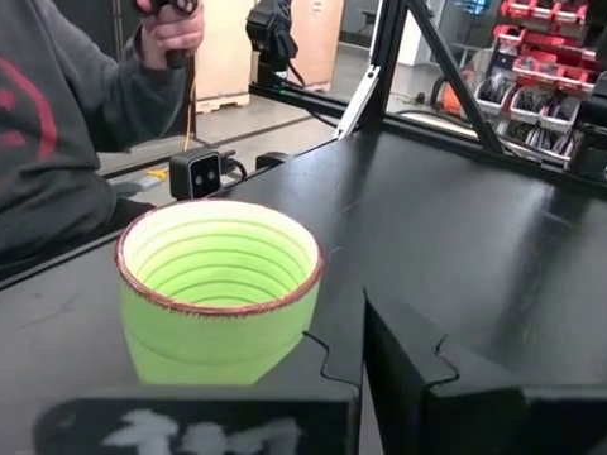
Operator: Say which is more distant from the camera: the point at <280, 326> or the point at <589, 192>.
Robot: point at <589, 192>
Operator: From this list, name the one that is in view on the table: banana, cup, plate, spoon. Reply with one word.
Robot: Cup
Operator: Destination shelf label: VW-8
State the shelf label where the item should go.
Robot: VW-8
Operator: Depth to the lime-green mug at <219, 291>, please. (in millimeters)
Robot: 231
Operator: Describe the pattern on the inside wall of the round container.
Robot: Horizontal rings or ridges
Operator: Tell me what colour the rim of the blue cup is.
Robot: The cup is green; its rim is reddish-brown.
